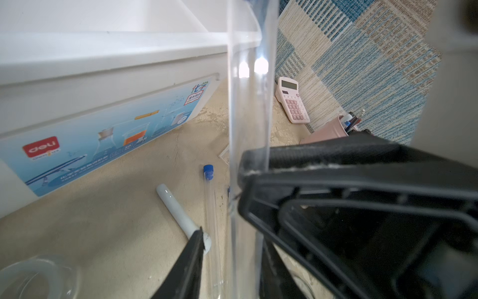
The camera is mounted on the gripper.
Prompt: Is the white pestle @ 178,215 beyond where the jaws end up after a 16 cm advance along their pointing direction? True or false?
Response: False.

Prompt: How far is the white pestle @ 178,215 laterally from where the fingertips are? (in centimeters) No need to be exact.
Response: Left by 6 cm.

